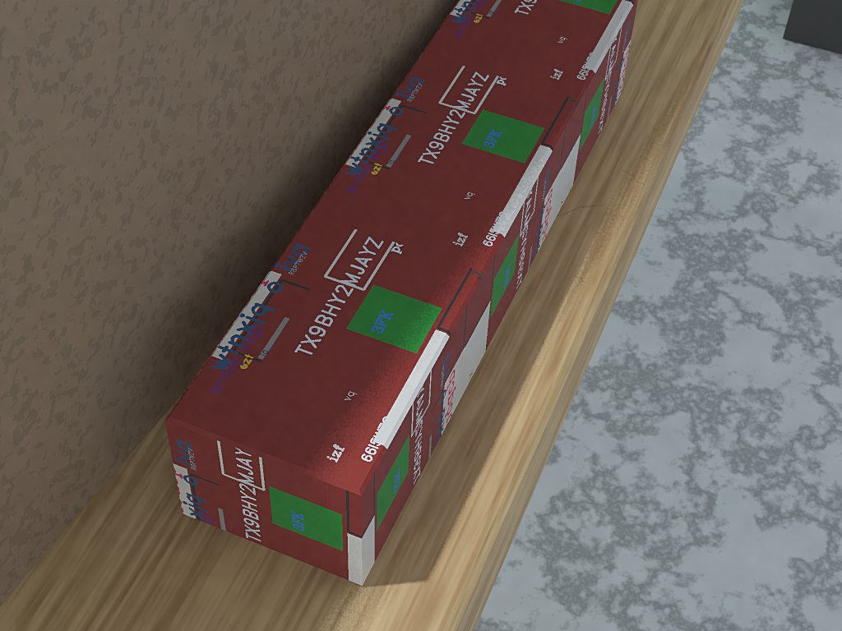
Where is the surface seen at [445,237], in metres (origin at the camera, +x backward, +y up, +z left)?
(-0.314, 0.018, -0.006)

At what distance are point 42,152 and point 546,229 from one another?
15.8 centimetres

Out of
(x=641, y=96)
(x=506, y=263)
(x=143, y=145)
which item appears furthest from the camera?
(x=641, y=96)

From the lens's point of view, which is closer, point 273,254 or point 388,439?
point 388,439

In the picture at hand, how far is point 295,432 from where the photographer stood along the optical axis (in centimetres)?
27.7

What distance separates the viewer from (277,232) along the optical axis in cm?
34.1

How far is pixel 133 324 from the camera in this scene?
294mm

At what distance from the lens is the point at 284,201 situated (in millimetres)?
338

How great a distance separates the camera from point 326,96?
0.336 m

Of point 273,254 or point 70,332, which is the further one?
point 273,254

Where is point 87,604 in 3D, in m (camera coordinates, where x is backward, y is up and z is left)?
(-0.291, -0.062, 0.071)

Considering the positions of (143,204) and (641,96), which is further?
(641,96)

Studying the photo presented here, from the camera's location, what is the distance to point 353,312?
0.980 feet

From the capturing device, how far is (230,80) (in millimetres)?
290

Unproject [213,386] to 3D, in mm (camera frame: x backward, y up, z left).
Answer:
(-284, -15, 43)

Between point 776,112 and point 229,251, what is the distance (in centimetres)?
137.9

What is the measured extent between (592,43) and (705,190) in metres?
1.181

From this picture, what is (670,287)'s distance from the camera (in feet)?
4.639

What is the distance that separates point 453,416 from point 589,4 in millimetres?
126

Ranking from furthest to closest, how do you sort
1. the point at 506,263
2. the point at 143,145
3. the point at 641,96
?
the point at 641,96 > the point at 506,263 > the point at 143,145

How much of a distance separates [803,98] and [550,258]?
134.9cm

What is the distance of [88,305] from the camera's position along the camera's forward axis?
275 millimetres

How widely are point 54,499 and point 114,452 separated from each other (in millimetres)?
20
